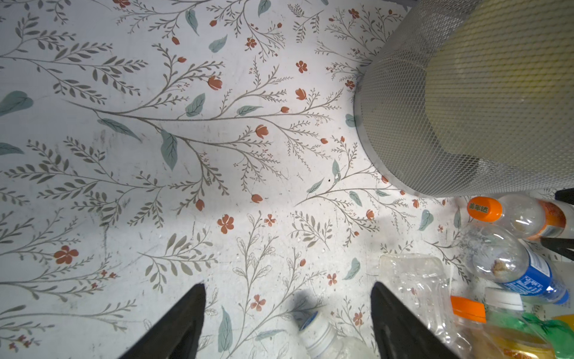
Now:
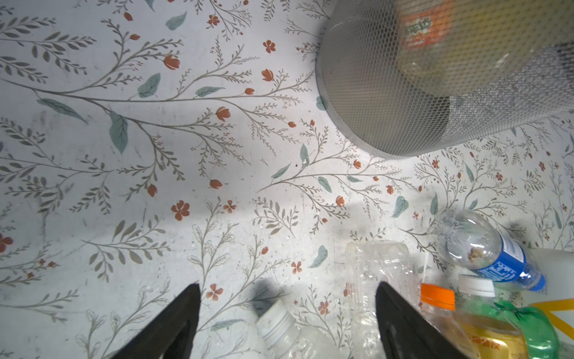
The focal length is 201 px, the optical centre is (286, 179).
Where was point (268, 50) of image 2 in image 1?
[301, 70]
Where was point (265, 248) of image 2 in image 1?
[303, 260]
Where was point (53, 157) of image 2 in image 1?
[112, 173]
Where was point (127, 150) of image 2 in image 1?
[177, 166]
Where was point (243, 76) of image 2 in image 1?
[279, 95]
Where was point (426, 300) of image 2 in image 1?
[456, 313]
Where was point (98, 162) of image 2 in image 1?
[151, 178]
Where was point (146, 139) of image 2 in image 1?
[193, 156]
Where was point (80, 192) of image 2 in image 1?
[136, 207]
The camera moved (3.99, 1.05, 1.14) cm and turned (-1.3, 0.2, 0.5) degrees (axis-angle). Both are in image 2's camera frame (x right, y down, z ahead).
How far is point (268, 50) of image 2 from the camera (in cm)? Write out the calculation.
Match in image 1: (301, 70)
Lens distortion: small, but non-square pixels can throw off triangulation
Estimated depth ≈ 25.5 cm
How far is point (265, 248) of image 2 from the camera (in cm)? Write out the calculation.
Match in image 1: (303, 260)
Lens distortion: small
Corrected for the turn = (303, 260) rotated by (1.3, -0.2, -0.5) degrees = (303, 255)
Parallax in x = 303 - 265 = 38 px
Pixels from centre = 303 - 286 = 17 px
Depth = (focal length × move right - pixels from centre × move ahead) / parallax = (201 × 3.99 - 17 × 1.14) / 38 = (801.99 - 19.38) / 38 = 782.61 / 38 = 20.6 cm
